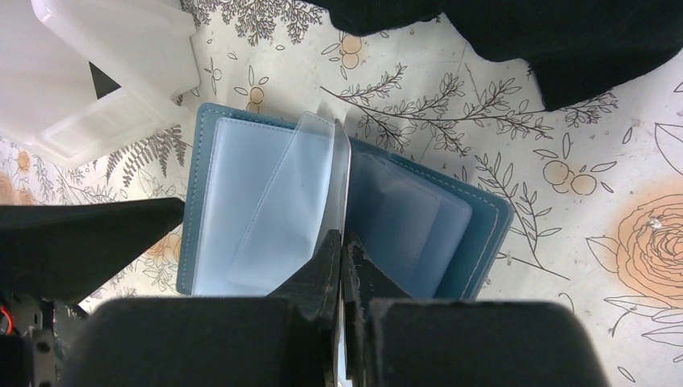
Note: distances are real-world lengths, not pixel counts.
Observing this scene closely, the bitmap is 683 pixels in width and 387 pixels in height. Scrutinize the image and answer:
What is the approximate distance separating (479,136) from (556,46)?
0.050 metres

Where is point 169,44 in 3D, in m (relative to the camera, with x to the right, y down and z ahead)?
(-0.093, -0.080, 0.188)

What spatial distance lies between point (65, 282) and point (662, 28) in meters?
0.246

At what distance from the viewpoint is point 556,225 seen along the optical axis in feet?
0.450

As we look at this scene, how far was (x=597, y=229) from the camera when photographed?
0.131m

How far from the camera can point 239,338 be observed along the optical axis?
0.031 metres

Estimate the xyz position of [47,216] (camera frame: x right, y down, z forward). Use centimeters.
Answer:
(-12.2, 0.9, 14.4)

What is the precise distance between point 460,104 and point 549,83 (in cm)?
3.3

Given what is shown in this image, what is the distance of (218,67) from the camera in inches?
7.97

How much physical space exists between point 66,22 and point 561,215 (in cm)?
21.1

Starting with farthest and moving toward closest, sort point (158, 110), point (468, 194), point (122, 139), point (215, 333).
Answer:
point (122, 139), point (158, 110), point (468, 194), point (215, 333)

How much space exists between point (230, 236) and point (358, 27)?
11.6 centimetres

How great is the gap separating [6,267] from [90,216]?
0.119 ft

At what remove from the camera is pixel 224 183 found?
16.6 cm

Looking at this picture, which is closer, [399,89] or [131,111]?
[399,89]

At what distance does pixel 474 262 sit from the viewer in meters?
0.122

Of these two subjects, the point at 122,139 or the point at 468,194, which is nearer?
the point at 468,194

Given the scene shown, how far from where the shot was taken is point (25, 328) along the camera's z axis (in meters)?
0.155

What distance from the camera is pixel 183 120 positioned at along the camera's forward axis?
22.0cm

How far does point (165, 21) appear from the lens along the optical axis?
18.3cm

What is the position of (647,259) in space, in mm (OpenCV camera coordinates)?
(113, 24, 126)

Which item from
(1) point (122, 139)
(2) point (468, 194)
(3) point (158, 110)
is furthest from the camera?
(1) point (122, 139)

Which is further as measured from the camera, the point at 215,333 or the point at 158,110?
the point at 158,110
